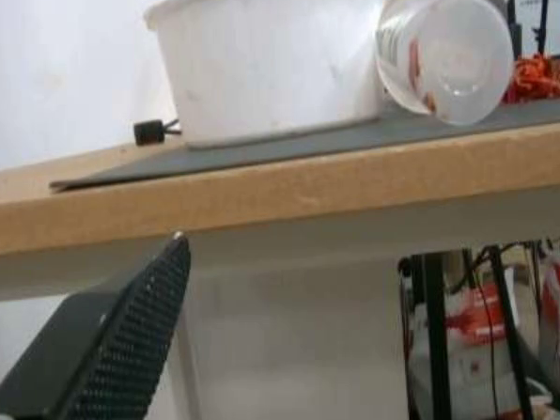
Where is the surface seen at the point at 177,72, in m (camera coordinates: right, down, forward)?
(-0.080, -0.082, 0.373)

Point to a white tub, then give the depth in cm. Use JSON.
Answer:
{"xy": [272, 55], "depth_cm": 33.2}

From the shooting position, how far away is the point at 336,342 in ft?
3.04

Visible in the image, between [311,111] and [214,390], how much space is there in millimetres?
745

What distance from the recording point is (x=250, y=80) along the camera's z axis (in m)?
0.34

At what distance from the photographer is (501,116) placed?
0.858 ft

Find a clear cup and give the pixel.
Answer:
(445,50)

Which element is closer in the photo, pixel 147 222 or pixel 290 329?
pixel 147 222

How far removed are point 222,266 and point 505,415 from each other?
3.312ft

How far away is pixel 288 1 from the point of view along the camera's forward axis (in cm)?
32.1

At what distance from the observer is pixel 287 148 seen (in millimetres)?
281

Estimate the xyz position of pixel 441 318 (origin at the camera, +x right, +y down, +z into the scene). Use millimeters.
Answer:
(365, 184, 1004)

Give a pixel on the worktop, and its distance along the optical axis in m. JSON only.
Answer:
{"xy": [337, 178], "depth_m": 0.223}

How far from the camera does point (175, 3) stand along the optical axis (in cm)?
34.1

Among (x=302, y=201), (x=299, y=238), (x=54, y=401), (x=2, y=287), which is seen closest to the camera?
(x=54, y=401)

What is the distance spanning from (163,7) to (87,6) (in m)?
0.66

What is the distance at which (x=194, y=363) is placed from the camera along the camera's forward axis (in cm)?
98.6

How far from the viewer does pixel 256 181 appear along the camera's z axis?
9.13 inches

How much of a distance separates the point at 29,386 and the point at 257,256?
0.25 m

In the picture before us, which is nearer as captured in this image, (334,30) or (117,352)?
(117,352)

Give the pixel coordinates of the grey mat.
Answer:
[337, 135]
